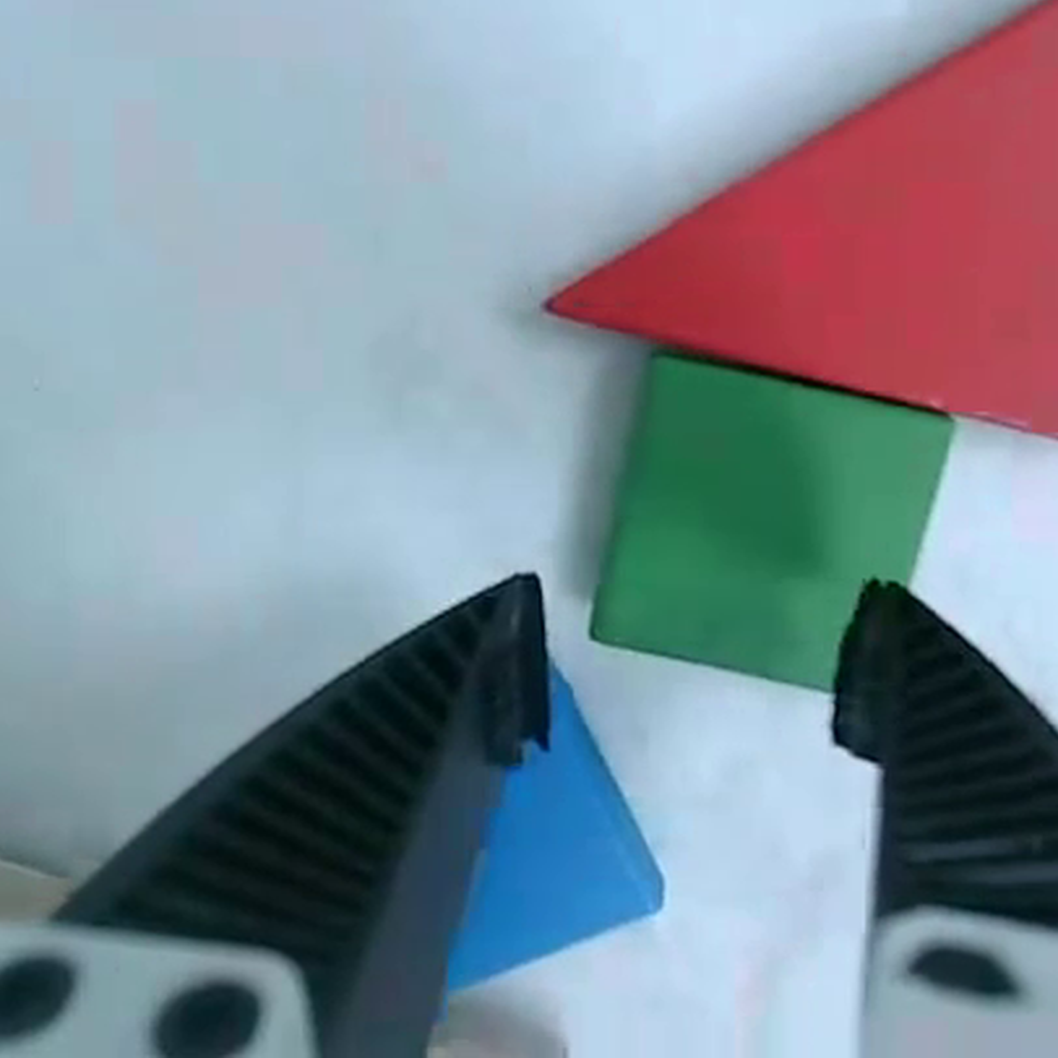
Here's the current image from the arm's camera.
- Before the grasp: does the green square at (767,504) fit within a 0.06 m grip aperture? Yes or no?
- yes
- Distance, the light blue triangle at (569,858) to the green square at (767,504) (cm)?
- Around 5.4 cm.
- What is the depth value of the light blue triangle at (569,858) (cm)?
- That's 15.6 cm.
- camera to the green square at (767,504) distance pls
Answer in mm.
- About 149 mm.
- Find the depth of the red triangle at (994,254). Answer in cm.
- That's 14.2 cm.
